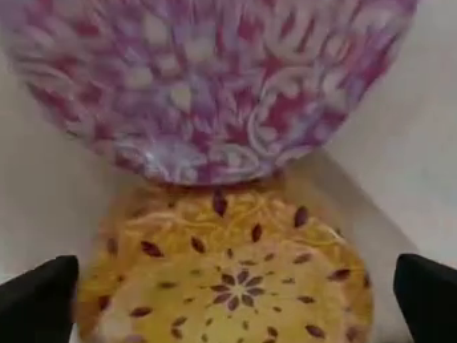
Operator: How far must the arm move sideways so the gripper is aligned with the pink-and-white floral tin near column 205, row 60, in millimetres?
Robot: I'd say 10 mm left.
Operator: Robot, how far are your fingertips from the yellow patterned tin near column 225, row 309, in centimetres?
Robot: I'd put it at 2.5 cm.
